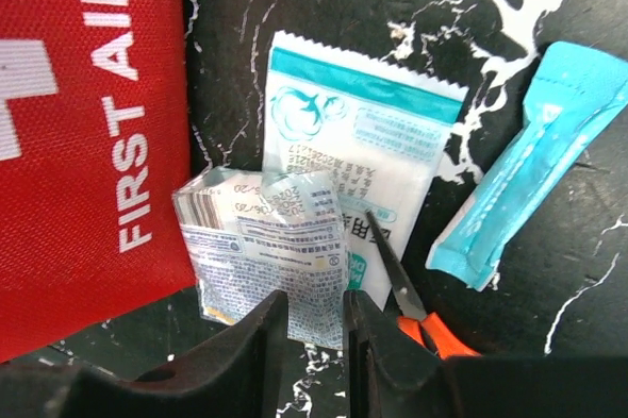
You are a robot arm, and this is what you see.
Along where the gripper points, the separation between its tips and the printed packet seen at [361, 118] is 31 millimetres.
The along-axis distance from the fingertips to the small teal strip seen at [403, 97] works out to 30 millimetres.
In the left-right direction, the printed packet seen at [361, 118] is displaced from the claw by 16 millimetres to the right.
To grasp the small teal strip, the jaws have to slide right.
